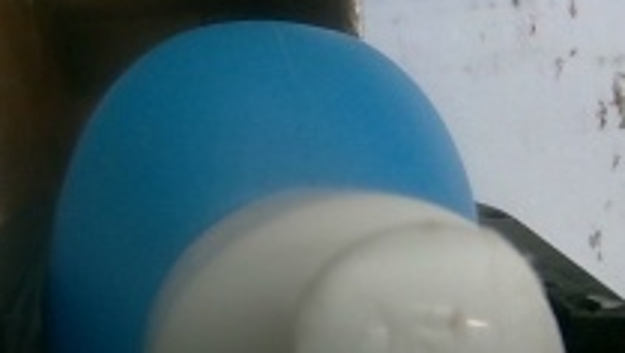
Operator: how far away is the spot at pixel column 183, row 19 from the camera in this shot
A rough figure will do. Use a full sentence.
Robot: The camera depth at the spot at pixel column 183, row 19 is 310 millimetres.
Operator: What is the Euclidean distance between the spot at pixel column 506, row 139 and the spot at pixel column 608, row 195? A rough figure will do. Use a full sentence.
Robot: A string stretched from the spot at pixel column 506, row 139 to the spot at pixel column 608, row 195 would measure 68 millimetres.
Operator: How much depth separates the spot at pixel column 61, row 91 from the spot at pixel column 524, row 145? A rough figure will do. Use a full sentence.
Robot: Compared with the spot at pixel column 61, row 91, the spot at pixel column 524, row 145 is farther from the lens by 114 millimetres.
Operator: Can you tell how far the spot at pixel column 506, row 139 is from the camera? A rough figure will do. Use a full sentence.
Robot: The camera depth at the spot at pixel column 506, row 139 is 375 millimetres.
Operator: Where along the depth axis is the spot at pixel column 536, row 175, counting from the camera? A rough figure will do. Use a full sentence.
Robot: Looking through the camera, the spot at pixel column 536, row 175 is about 381 millimetres away.
